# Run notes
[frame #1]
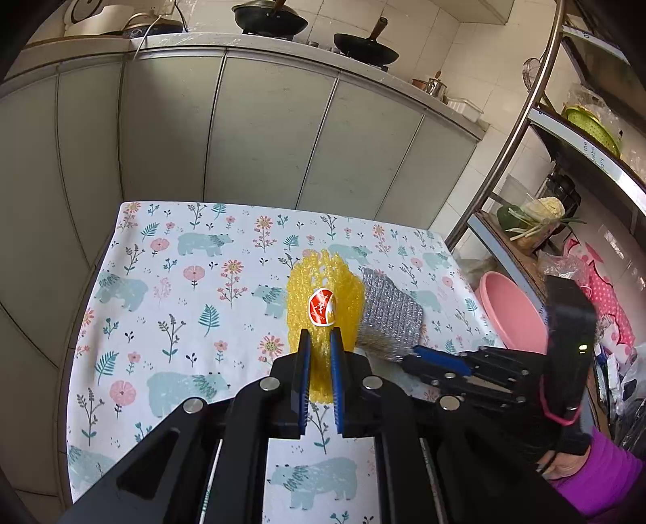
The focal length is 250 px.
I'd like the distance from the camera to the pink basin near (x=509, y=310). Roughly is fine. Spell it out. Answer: Forty-four centimetres
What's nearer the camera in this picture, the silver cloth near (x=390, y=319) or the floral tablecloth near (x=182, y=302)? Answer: The floral tablecloth
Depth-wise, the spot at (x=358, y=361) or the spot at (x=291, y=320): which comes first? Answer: The spot at (x=358, y=361)
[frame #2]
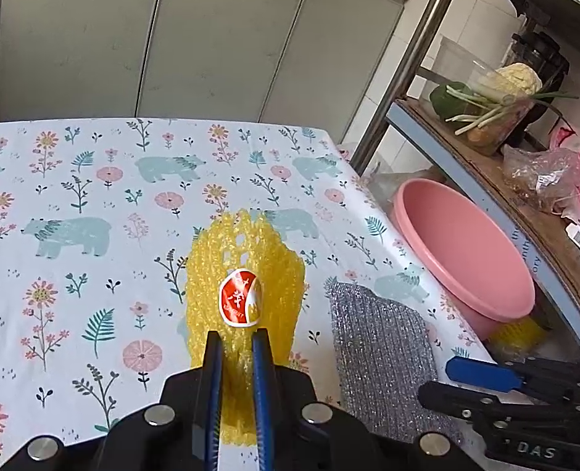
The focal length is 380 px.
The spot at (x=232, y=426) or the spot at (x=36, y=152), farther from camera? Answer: The spot at (x=36, y=152)
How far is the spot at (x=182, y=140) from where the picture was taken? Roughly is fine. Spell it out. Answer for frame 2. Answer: Thirty-five centimetres
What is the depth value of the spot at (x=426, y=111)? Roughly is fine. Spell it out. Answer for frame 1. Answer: Seventy-nine centimetres
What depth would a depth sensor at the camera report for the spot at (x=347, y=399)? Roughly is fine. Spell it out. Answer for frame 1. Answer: Seven centimetres
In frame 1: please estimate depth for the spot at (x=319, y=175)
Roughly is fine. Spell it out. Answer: Ninety-five centimetres
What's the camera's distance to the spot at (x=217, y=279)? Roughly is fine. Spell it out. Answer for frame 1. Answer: Twenty-three centimetres
